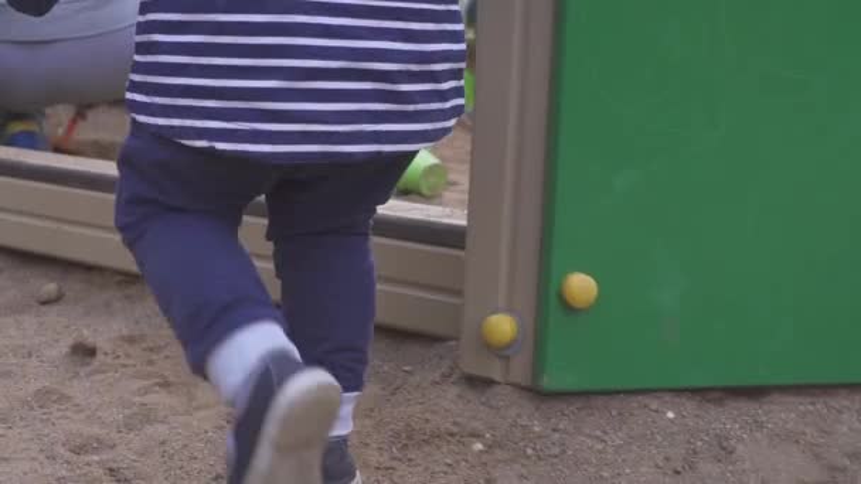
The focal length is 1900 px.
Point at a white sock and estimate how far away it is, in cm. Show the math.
Location: (245, 355)
Edge pixels: (213, 382), (281, 327)
Size in the image = √((281 − 213)² + (382 − 327)²) = 87 px
Physical size ≈ 6.5 cm
Depth = focal length × physical size ÷ size in the image = 1900 × 6.5 ÷ 87 = 142.0 cm
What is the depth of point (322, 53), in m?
1.47
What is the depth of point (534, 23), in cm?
186.7
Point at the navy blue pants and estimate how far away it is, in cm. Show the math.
Location: (224, 273)
Edge pixels: (119, 191), (374, 293)
Size in the image = √((374 − 119)² + (293 − 191)²) = 275 px
Physical size ≈ 21.7 cm
Depth = focal length × physical size ÷ size in the image = 1900 × 21.7 ÷ 275 = 149.9 cm
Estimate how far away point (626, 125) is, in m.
1.88
